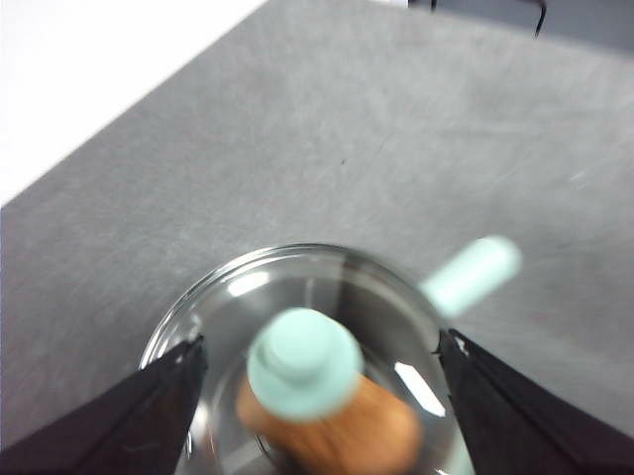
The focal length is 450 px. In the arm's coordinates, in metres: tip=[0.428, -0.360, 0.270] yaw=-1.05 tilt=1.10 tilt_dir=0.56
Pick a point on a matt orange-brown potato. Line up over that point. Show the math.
Matt orange-brown potato: pixel (343, 429)
Spot straight below the gripper: (347, 465)
Offset right in the picture: about -0.001 m
Offset up in the picture: about 0.014 m
Picture right, in the arm's axes = (cos(yaw), sin(yaw)) = (cos(-1.05), sin(-1.05)) = (0.498, -0.867)
Picture up, in the arm's axes = (-sin(yaw), cos(yaw)) = (0.867, 0.498)
Move = offset right * picture right + offset up * picture up = -0.001 * (0.498, -0.867) + 0.014 * (0.867, 0.498) = (0.012, 0.008) m
Target = tip + move = (0.428, -0.360) + (0.012, 0.008) = (0.440, -0.352) m
Length of the move = sqrt(0.012^2 + 0.008^2) = 0.014 m
Lined up before the move (within 0.02 m)? 0.014 < 0.02, so yes
